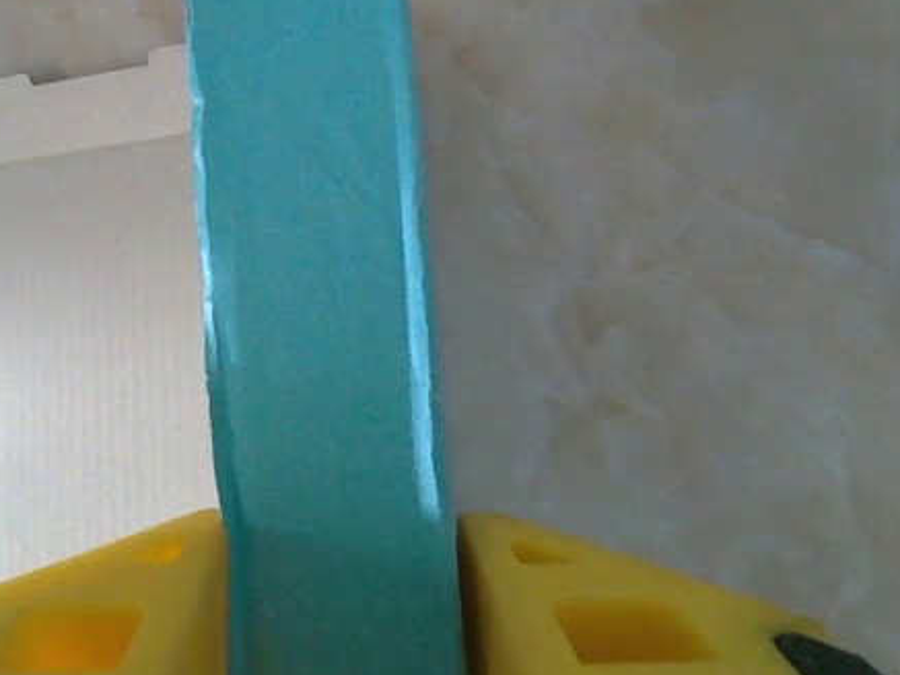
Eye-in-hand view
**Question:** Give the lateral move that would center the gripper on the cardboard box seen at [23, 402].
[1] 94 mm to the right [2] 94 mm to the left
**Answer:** [2]

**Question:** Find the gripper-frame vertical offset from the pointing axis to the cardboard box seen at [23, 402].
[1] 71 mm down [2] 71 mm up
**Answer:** [1]

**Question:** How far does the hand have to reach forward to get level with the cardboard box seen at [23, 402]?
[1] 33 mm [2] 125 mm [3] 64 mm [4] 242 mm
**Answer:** [2]

